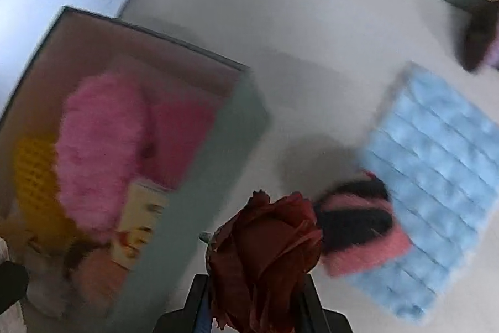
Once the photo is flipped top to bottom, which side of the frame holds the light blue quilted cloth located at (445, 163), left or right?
right
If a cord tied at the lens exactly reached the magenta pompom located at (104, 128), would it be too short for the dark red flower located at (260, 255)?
no
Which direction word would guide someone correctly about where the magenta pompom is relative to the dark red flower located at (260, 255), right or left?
left
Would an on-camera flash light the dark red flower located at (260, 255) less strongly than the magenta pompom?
no
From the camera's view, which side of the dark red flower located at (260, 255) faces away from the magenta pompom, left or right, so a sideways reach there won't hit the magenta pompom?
right
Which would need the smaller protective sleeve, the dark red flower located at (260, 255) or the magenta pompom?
the dark red flower
